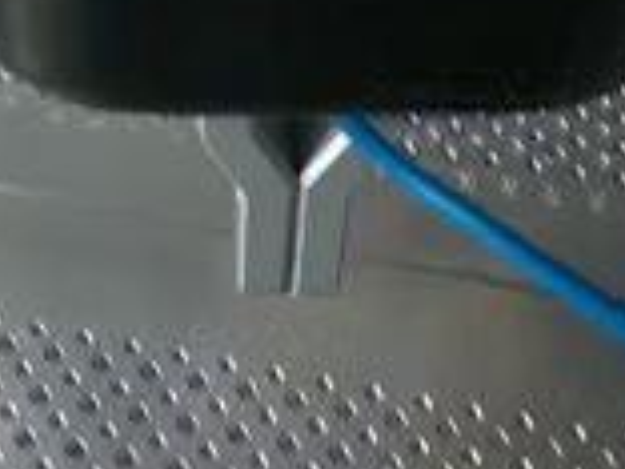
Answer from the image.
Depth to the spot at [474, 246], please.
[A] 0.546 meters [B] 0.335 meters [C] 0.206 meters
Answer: A
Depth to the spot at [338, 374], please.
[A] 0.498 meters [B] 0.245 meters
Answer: A
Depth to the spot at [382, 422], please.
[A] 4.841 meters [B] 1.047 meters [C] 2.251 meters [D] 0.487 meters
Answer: D
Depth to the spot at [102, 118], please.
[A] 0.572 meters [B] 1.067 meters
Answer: A
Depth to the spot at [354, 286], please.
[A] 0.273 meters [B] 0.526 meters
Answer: B
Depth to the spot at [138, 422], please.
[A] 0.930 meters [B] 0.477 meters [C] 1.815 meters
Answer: B
